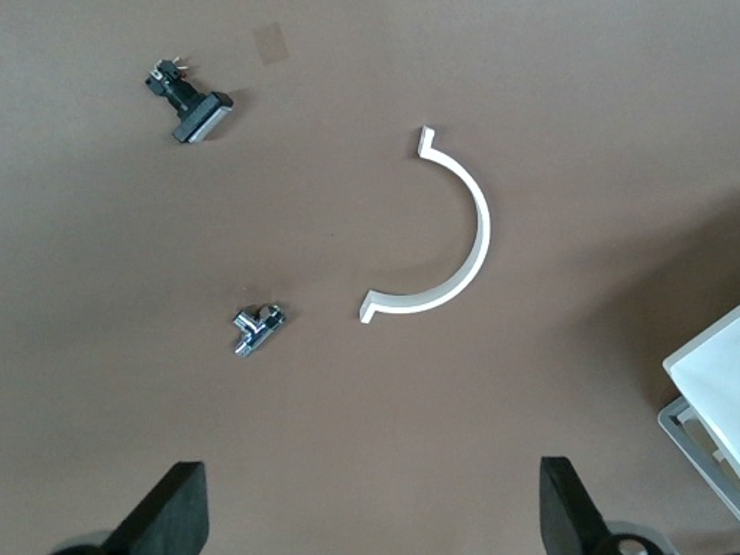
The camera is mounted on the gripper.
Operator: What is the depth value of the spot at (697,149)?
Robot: Around 0.515m.
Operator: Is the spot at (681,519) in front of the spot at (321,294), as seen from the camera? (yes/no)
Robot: no
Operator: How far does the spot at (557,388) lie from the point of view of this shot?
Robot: Depth: 0.609m.
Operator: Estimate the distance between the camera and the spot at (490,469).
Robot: The spot at (490,469) sits about 0.647m away.
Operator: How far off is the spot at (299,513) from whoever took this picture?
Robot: Around 0.657m.
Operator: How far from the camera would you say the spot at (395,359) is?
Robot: It's roughly 0.588m from the lens.
